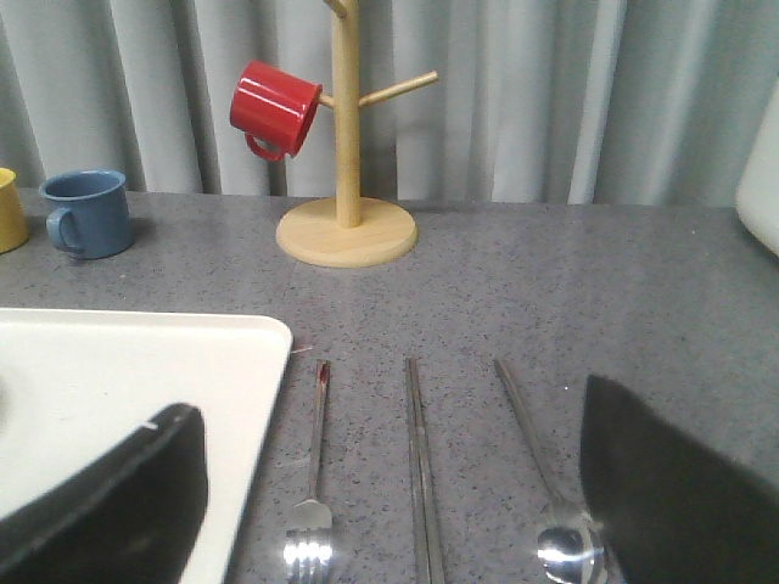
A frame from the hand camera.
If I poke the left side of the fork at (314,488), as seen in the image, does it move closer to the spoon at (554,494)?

yes

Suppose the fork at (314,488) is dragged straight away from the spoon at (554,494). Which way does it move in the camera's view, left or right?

left

